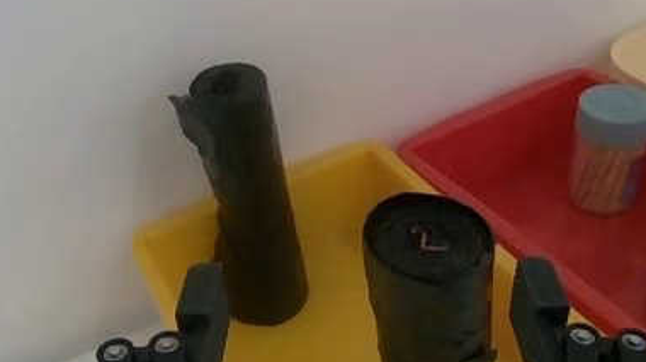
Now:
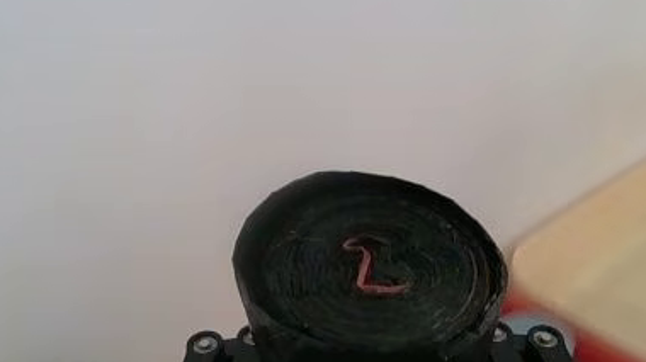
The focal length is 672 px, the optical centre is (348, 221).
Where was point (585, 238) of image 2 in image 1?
out of view
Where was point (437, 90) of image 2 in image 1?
out of view
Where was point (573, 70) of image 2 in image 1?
out of view
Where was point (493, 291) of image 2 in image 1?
on the gripper
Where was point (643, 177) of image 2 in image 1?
out of view
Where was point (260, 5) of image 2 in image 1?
out of view
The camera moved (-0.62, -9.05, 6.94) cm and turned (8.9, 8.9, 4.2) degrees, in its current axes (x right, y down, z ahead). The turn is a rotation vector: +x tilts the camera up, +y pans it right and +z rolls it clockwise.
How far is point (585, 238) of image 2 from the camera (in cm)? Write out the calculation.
In image 1: out of view, so can't triangulate
Depth by eye ≈ 56.9 cm
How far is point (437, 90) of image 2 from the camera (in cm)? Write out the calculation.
In image 1: out of view, so can't triangulate
Depth by eye ≈ 39.8 cm
